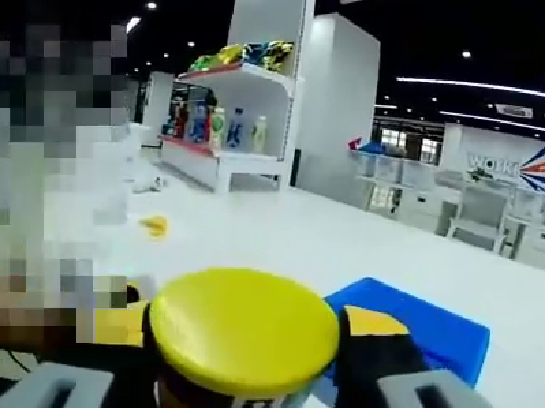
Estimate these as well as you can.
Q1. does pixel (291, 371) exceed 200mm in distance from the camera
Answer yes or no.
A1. No.

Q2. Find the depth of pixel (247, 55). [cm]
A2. The camera is 115.1cm from pixel (247, 55).

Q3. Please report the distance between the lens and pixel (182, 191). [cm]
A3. Looks like 106.6cm.

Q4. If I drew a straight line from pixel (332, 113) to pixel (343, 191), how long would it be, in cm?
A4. My estimate is 82.3cm.

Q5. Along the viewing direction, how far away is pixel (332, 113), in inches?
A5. Looks like 112.5in.

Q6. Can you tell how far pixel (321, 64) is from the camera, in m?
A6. Around 2.755m.

